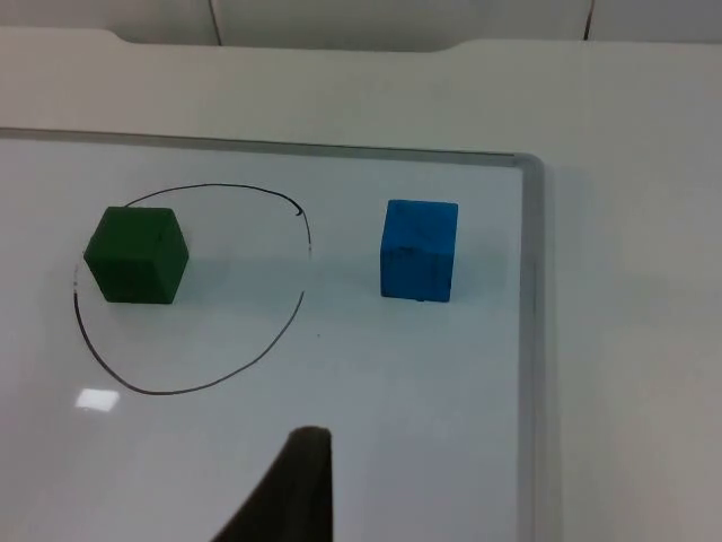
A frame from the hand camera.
If tape were laid horizontally from the left edge of the picture, which would it reach only using more tape, the green cube located at (137, 253) or the blue cube located at (420, 228)?
The blue cube.
Moving sideways, through which edge could the green cube located at (137, 253) leave the frame only after the longer trip: left or right?
Right.
